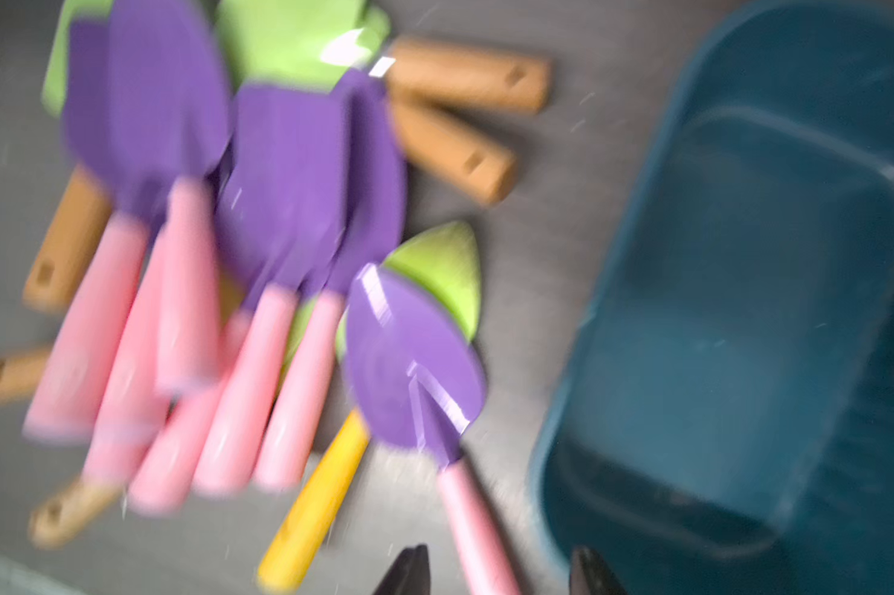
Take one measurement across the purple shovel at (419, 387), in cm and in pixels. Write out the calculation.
Physical span ≈ 18.0 cm
Opposite edges: (361, 271), (513, 573)
Apparent span = √((513 - 361)² + (573 - 271)²) = 338 px
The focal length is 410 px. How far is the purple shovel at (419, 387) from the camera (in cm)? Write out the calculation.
Distance = focal length × physical span / apparent span = 410 × 18.0 / 338 = 21.8 cm
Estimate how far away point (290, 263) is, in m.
0.22
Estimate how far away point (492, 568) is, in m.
0.23
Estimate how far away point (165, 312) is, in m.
0.20
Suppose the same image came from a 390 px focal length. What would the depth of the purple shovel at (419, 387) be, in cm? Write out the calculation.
Distance = focal length × physical span / apparent span = 390 × 18.0 / 338 = 20.8 cm
